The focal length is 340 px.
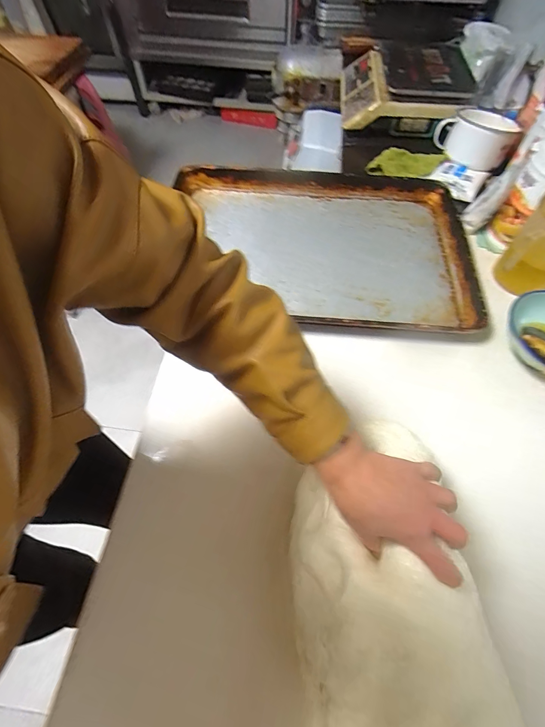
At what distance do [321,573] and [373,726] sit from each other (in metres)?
0.12

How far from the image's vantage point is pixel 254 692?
41.1cm

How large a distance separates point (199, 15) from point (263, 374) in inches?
103.20

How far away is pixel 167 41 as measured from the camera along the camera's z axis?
2074mm

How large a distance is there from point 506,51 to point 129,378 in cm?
162.6

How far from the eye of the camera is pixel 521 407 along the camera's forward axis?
0.55 meters

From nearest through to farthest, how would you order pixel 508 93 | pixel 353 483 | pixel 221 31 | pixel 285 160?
1. pixel 353 483
2. pixel 508 93
3. pixel 285 160
4. pixel 221 31

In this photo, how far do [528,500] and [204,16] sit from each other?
2.73 meters

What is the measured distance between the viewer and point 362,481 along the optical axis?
0.31m

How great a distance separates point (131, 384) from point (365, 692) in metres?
1.37

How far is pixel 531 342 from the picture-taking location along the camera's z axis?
0.54 metres

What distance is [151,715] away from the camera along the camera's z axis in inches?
15.55

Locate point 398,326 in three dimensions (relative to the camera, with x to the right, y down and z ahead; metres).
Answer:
(0.213, -0.063, 0.586)

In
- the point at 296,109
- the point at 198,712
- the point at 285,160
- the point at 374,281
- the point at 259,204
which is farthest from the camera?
the point at 296,109

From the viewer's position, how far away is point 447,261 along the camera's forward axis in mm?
699

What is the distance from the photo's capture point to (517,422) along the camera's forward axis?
54.2cm

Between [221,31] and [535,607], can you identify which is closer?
[535,607]

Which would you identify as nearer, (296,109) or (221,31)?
(296,109)

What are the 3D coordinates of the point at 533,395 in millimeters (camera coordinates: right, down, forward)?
(419, 51, 559)

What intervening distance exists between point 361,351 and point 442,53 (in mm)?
916

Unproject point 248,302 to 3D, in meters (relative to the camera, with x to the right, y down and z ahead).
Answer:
(-0.021, -0.053, 0.292)

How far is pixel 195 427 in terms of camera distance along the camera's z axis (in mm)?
519

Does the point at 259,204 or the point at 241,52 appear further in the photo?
the point at 241,52
